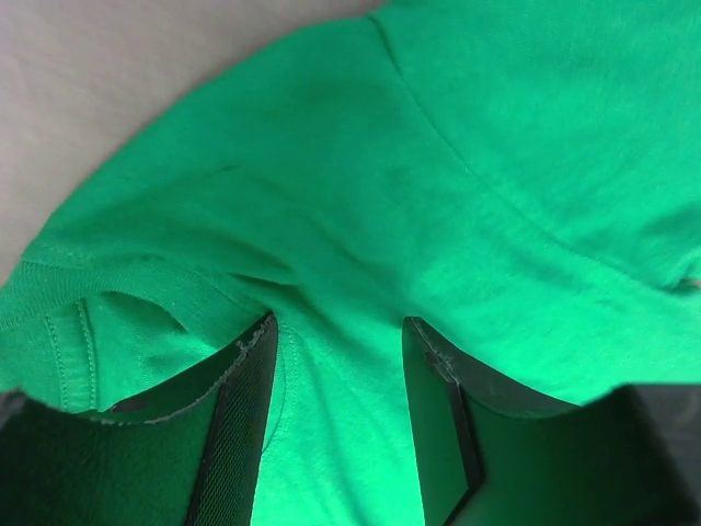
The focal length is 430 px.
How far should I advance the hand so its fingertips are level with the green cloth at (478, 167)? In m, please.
0.041m

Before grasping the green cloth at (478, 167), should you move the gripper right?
yes

